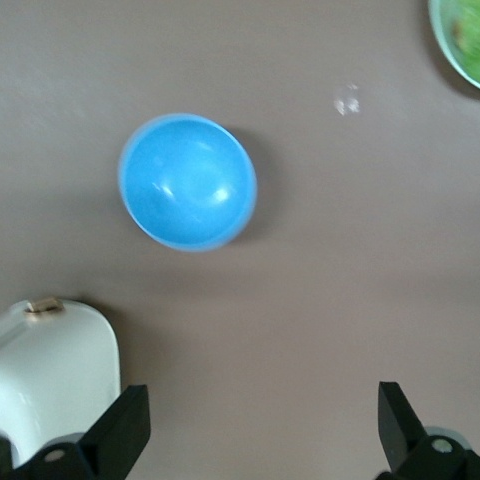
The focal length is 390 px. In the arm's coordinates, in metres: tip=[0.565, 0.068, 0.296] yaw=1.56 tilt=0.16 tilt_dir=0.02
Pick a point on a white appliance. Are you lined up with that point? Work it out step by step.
White appliance: pixel (43, 370)
Going straight down, the gripper lands at: (279, 234)
Error right in the picture ≈ -0.217 m
Error up in the picture ≈ -0.093 m
Picture right, in the arm's axes = (cos(yaw), sin(yaw)) = (cos(1.56), sin(1.56)) = (0.011, 1.000)
Picture up, in the arm's axes = (-sin(yaw), cos(yaw)) = (-1.000, 0.011)
Move = error right * picture right + error up * picture up = -0.217 * (0.011, 1.000) + (-0.093) * (-1.000, 0.011) = (0.091, -0.218) m
New position = tip + move = (0.565, 0.068) + (0.091, -0.218) = (0.656, -0.150) m
Distance to move = sqrt(0.091^2 + (-0.218)^2) = 0.236 m
Lined up (within 0.02 m)? 0.236 >= 0.02, so no
